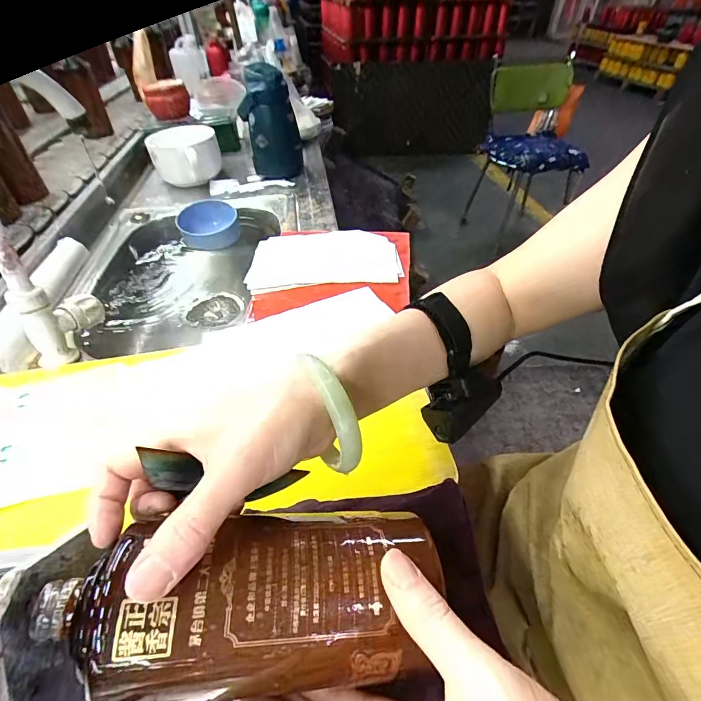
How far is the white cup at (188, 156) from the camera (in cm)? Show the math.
Edge pixels: (149, 156), (221, 156)
Physical span ~ 15.8 cm
Span in the image = 221 - 149 = 72 px
Focal length ~ 380 px
Depth = focal length * physical span / span in the image = 380 * 15.8 / 72 = 83.4 cm
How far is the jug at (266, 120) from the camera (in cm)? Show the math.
Edge pixels: (253, 62), (282, 179)
Physical span ~ 25.6 cm
Span in the image = sqrt((282 - 253)**2 + (179 - 62)**2) = 121 px
Depth = focal length * physical span / span in the image = 380 * 25.6 / 121 = 80.4 cm
